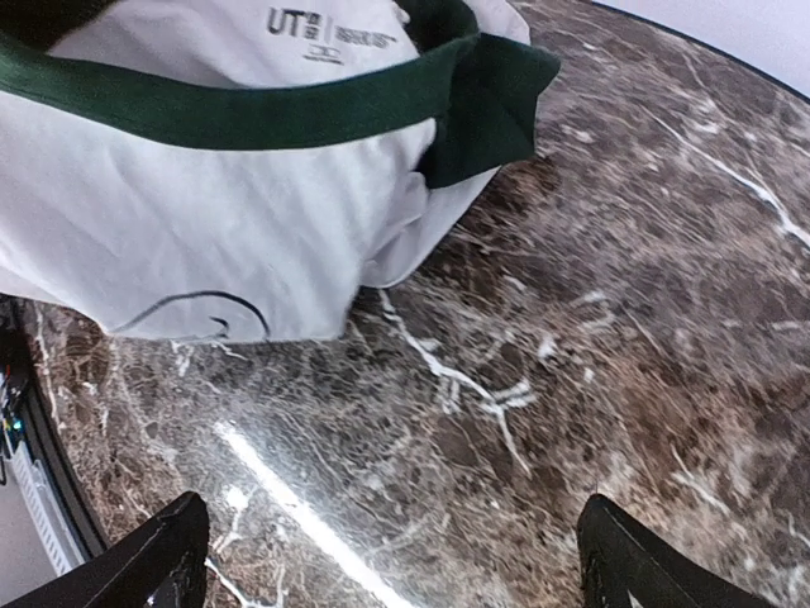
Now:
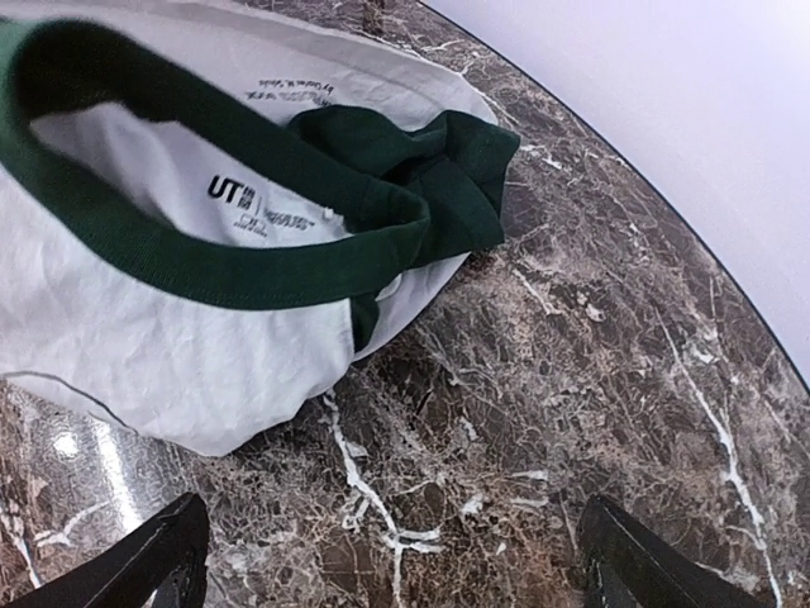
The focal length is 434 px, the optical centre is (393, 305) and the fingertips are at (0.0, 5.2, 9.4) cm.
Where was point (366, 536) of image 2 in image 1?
[467, 412]
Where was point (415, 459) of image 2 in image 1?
[481, 328]
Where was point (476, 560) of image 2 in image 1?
[571, 394]
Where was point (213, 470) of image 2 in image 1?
[325, 417]
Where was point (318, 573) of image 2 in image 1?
[441, 461]
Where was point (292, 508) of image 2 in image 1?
[399, 416]
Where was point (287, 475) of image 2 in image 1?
[384, 391]
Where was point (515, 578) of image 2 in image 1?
[613, 397]
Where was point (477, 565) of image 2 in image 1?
[574, 398]
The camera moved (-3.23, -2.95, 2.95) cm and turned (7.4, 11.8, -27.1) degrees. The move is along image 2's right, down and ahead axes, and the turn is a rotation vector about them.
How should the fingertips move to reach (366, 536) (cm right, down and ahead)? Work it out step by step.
Match in image 1: (467, 412)
Lens distortion: too large to triangulate
Estimated depth: about 21.6 cm
Right of the camera: about -1.5 cm
Down from the camera: about 12.7 cm
Offset = (right, down, depth) - fingertips = (-1.5, 12.7, 21.6) - (0.0, 5.2, 9.4) = (-1.5, 7.5, 12.2) cm
Would the fingertips close on that exact spot? no
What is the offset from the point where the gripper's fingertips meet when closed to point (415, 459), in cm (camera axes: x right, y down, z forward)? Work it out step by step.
Match in image 1: (481, 328)
Lens distortion: too large to triangulate
Estimated depth: about 24.0 cm
Right of the camera: about 1.3 cm
Down from the camera: about 8.9 cm
Offset = (right, down, depth) - fingertips = (1.3, 8.9, 24.0) - (0.0, 5.2, 9.4) = (1.3, 3.7, 14.6) cm
Would the fingertips close on that exact spot? no
